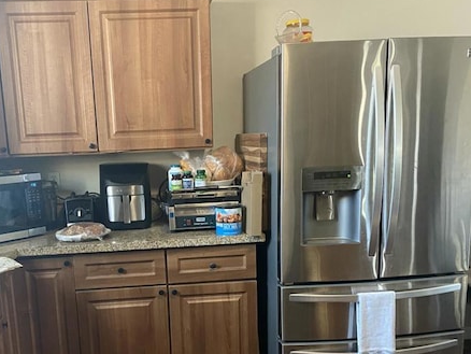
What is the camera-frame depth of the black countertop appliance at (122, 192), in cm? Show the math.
Opposite edges: (125, 163), (125, 229)
Physical size parallel to the image plane ≈ 35.6 cm
Size in pixels = 229 - 163 = 66 px
Focal length ≈ 510 px
Distance = focal length * physical size / size in pixels = 510 * 35.6 / 66 = 275.1 cm
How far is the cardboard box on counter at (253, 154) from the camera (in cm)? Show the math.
Opposite edges: (250, 133), (250, 170)
Physical size parallel to the image plane ≈ 19.3 cm
Size in pixels = 170 - 133 = 37 px
Distance = focal length * physical size / size in pixels = 510 * 19.3 / 37 = 266.0 cm
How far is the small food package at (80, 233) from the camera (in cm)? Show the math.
Opposite edges: (55, 234), (110, 229)
Physical size parallel to the image plane ≈ 27.3 cm
Size in pixels = sqrt((110 - 55)^2 + (234 - 229)^2) = 55 px
Distance = focal length * physical size / size in pixels = 510 * 27.3 / 55 = 253.1 cm
